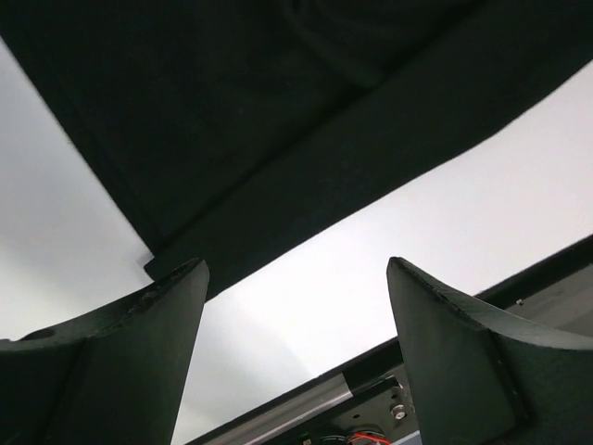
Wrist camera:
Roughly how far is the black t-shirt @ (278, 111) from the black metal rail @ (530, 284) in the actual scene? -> 28.1 centimetres
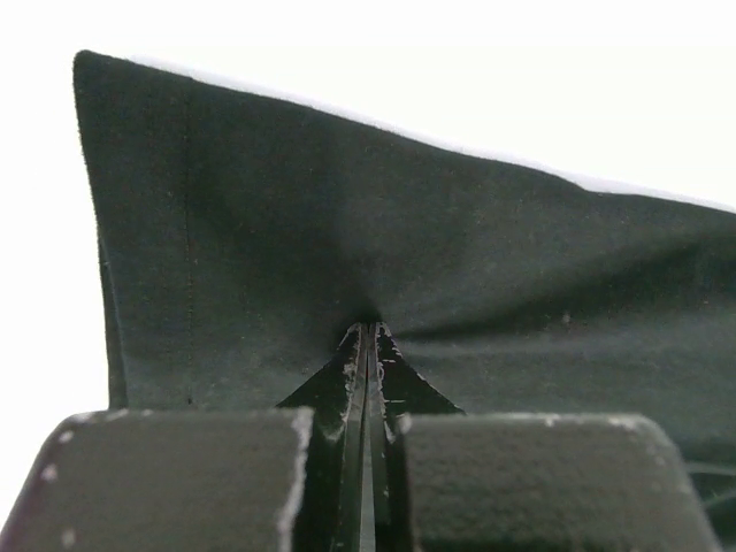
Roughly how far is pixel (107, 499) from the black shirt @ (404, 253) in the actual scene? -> 11.3 centimetres
